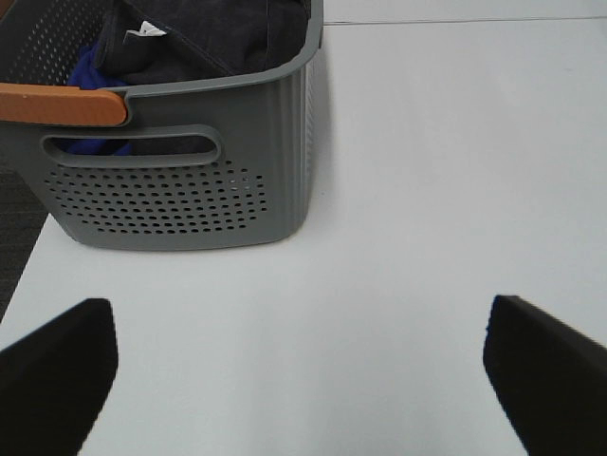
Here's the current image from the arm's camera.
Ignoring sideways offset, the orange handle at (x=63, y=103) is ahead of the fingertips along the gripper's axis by 192 millimeters.
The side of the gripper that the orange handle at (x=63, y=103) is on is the left.
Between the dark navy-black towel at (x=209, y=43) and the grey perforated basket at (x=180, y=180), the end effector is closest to the grey perforated basket.
